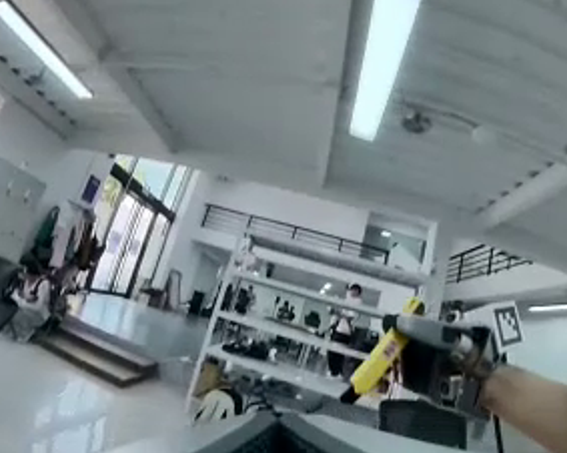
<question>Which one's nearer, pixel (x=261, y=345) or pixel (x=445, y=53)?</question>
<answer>Pixel (x=445, y=53).</answer>
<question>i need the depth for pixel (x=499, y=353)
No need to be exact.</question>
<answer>About 0.3 m.</answer>
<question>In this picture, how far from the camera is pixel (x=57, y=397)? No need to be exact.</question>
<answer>About 1.8 m.</answer>
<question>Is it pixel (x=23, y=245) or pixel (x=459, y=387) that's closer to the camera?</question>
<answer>Pixel (x=459, y=387).</answer>
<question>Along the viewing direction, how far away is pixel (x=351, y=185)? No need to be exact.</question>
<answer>About 3.5 m.</answer>
